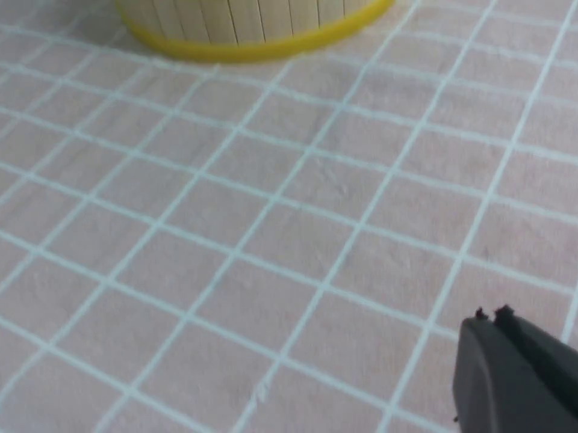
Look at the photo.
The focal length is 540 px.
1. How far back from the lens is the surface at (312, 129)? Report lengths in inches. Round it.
12
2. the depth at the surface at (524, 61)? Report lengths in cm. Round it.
33
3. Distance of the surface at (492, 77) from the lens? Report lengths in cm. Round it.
32
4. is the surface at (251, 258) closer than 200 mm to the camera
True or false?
false
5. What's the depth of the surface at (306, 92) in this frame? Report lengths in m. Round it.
0.34
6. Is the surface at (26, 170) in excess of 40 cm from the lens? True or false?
false
